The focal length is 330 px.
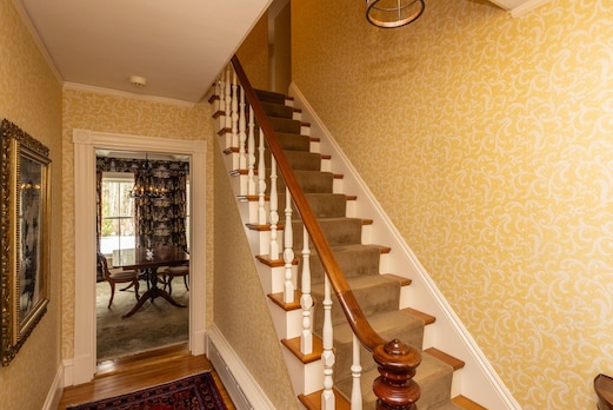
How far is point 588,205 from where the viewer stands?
1.33 m

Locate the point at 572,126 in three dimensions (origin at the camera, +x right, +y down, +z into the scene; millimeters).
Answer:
(1176, -345, 1385)

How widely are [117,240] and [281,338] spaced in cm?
706

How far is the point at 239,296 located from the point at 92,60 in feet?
6.30

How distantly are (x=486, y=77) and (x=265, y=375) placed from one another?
7.16 ft

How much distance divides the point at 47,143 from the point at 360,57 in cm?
236

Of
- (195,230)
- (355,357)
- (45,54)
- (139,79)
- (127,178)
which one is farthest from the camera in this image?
(127,178)

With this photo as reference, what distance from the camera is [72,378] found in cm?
285

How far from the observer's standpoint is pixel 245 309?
2.46 meters

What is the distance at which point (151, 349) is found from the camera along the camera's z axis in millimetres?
3567

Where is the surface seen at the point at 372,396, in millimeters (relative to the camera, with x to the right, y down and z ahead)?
(326, 935, 1580)

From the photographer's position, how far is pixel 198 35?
78.1 inches

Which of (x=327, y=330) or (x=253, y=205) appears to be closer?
(x=327, y=330)

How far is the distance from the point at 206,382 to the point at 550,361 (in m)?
2.53

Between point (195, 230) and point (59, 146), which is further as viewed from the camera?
point (195, 230)

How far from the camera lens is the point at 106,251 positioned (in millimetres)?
7485

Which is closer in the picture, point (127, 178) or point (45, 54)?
point (45, 54)

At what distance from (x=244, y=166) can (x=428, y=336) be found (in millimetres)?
1755

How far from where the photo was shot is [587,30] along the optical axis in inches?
52.7

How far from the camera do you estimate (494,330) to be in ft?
5.54

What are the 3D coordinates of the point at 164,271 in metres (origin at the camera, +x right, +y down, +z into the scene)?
(-2.23, 1.06, 5.41)

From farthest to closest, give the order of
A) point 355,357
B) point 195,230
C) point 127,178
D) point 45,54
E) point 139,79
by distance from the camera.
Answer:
point 127,178 → point 195,230 → point 139,79 → point 45,54 → point 355,357

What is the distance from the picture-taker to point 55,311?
8.55ft
